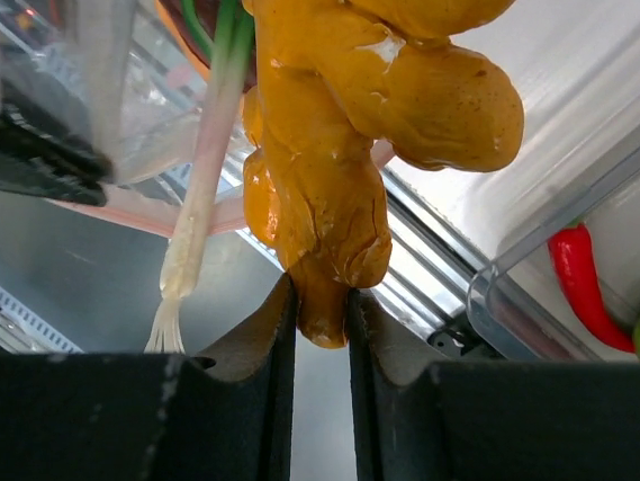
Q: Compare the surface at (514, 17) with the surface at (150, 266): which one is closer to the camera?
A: The surface at (514, 17) is nearer.
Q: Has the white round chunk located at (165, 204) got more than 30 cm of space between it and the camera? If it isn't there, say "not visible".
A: not visible
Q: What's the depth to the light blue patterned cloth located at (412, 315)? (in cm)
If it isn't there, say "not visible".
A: not visible
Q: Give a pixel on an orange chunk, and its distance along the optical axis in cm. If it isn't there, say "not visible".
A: (343, 122), 12 cm
